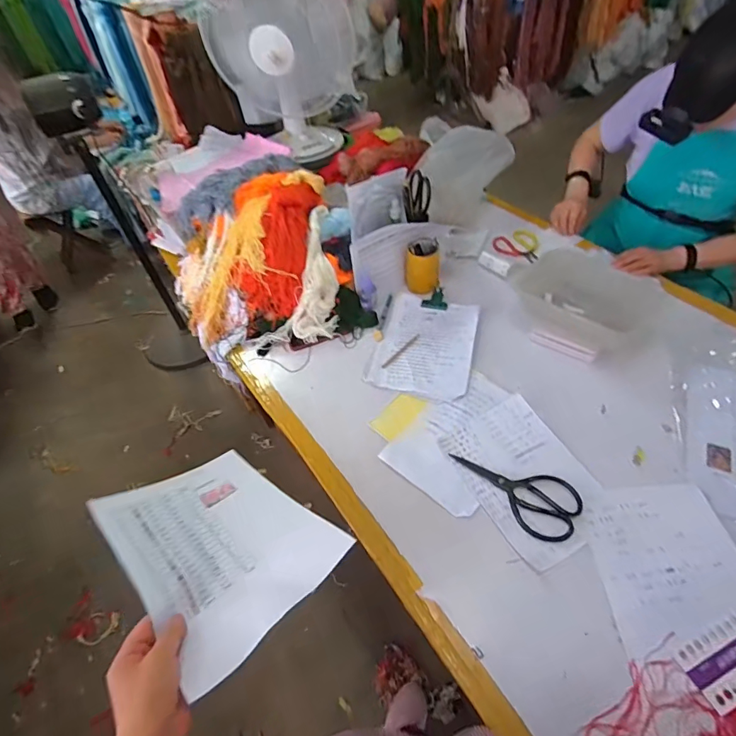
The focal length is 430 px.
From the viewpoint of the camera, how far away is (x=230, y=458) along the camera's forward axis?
0.677m

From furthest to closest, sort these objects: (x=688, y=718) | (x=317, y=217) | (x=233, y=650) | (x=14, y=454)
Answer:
(x=14, y=454) > (x=317, y=217) > (x=688, y=718) > (x=233, y=650)

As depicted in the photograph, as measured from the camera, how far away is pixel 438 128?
2.125 m

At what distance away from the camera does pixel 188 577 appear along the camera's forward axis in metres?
0.505

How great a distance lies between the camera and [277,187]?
3.689 feet

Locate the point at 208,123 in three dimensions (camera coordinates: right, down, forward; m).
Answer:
(-0.558, -0.859, 1.522)

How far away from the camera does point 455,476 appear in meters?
0.842

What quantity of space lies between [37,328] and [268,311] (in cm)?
175.3

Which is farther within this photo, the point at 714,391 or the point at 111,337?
the point at 111,337

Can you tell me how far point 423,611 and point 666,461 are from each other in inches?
21.28

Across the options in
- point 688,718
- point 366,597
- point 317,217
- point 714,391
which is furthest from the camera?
point 366,597

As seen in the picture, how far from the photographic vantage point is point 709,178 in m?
1.176

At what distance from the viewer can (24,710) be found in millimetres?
1172

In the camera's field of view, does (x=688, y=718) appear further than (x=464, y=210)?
No

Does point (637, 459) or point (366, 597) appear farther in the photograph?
point (366, 597)

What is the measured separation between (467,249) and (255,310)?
67.0 cm

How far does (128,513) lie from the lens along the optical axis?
54.9cm

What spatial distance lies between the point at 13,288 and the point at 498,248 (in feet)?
7.338

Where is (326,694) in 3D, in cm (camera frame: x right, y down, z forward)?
(-11.3, 89.2, 118.7)

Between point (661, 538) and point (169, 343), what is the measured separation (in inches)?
77.86

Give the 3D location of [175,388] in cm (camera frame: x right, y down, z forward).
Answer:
(-83.8, 8.9, 188.8)

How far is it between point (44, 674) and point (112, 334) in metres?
1.405

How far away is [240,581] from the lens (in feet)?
1.647
